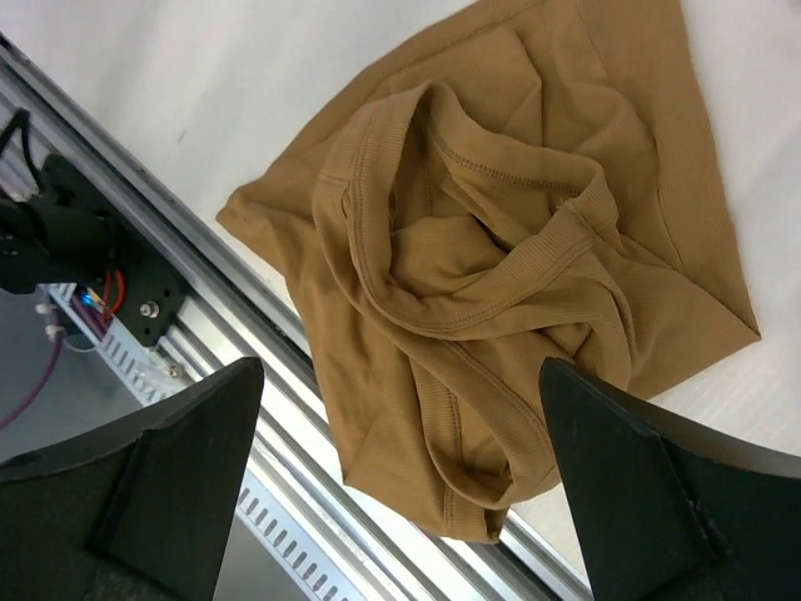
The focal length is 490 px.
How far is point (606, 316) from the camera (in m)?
0.229
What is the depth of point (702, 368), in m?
0.249
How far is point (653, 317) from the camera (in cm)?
24.4
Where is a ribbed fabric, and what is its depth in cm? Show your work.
Pixel: (502, 203)
Endpoints: (314, 354), (715, 160)
Size in pixels = √((715 - 314)² + (354 - 160)²) = 445 px
Actual size ≈ 25.7 cm
Depth = focal length × actual size / size in pixels = 490 × 25.7 / 445 = 28.3 cm
